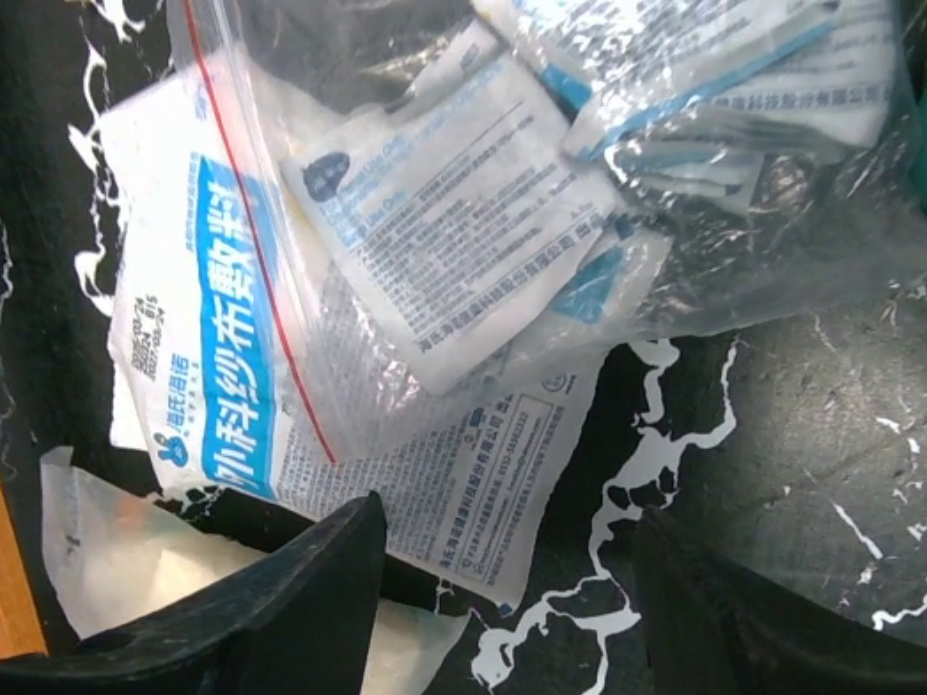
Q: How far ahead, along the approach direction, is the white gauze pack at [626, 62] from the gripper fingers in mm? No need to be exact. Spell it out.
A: thirty-one millimetres
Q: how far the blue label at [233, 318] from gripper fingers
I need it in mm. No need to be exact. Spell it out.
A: sixty-nine millimetres
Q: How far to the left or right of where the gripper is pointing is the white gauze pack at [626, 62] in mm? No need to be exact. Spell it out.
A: nineteen millimetres right
